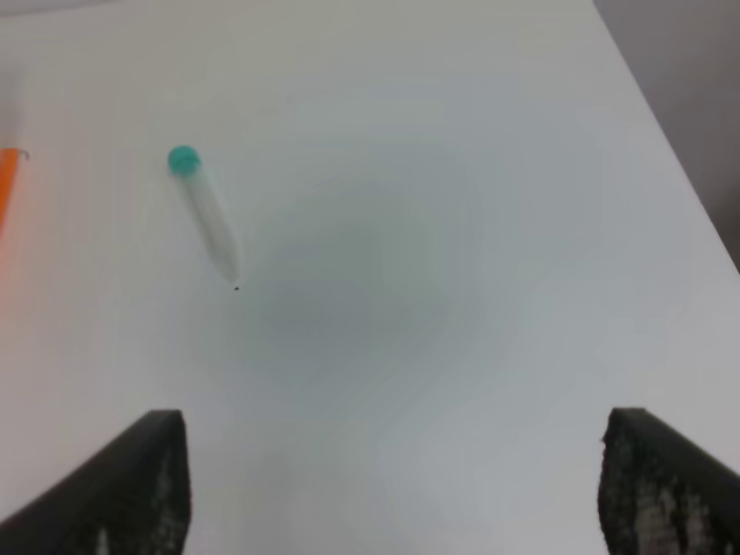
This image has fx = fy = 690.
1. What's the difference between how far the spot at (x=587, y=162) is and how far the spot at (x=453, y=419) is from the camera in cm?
Approx. 10.7cm
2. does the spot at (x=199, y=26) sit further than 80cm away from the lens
No
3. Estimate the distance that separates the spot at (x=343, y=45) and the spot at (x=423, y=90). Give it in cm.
Approx. 8.8cm
